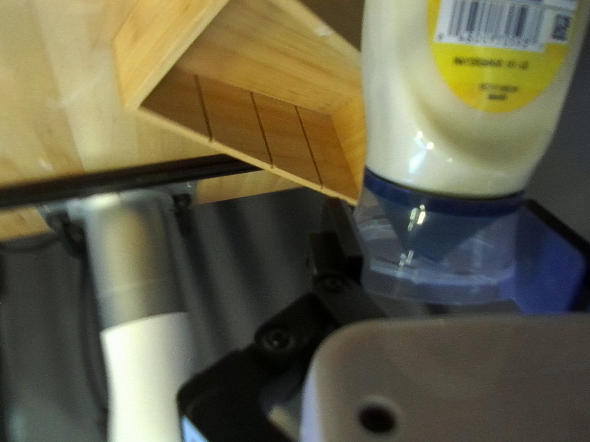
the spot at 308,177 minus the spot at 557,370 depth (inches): 12.3
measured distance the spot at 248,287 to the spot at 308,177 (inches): 16.9
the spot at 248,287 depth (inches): 30.4
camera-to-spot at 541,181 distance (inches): 23.8
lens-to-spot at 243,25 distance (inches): 11.8
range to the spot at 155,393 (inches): 16.8
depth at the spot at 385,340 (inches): 3.0
